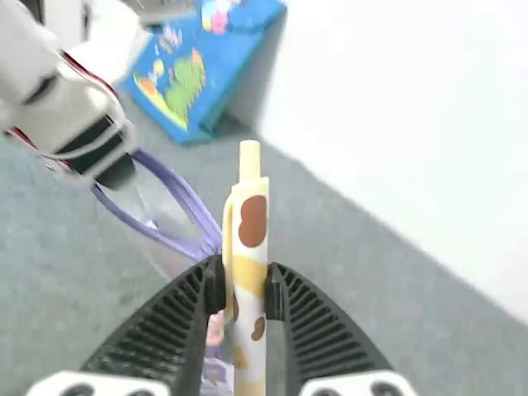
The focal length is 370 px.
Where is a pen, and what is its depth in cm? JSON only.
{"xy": [247, 239], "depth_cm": 11.2}
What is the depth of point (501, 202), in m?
0.464
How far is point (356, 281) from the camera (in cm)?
46.9
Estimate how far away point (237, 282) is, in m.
0.116
